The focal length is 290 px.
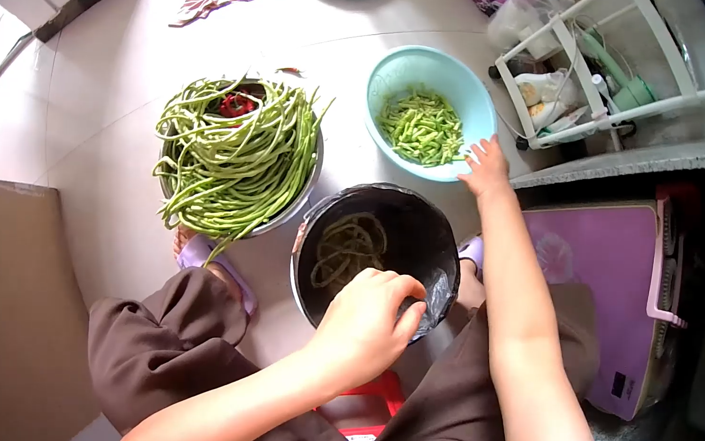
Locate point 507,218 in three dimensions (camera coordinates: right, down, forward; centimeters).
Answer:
(20.5, -0.7, 34.7)

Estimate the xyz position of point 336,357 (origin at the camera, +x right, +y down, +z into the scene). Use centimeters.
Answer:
(-1.2, 9.9, 19.6)

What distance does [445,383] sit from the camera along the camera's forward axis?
1.357ft

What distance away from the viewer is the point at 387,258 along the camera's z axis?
0.651m

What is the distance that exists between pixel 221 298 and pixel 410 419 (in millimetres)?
379

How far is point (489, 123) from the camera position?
667mm

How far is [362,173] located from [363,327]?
21.64 inches

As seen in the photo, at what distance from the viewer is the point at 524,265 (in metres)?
0.301

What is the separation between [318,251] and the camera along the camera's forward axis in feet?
2.069

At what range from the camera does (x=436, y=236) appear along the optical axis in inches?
18.71

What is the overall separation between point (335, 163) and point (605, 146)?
862 millimetres

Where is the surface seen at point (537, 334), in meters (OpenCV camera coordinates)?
(0.197, 0.115, 0.244)

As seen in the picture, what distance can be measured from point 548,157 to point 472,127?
0.457 m

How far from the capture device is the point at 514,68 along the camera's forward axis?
27.61 inches

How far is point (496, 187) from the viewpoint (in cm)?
38.1

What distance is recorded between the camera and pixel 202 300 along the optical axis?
1.202 feet

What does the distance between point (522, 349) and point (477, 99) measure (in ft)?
2.100
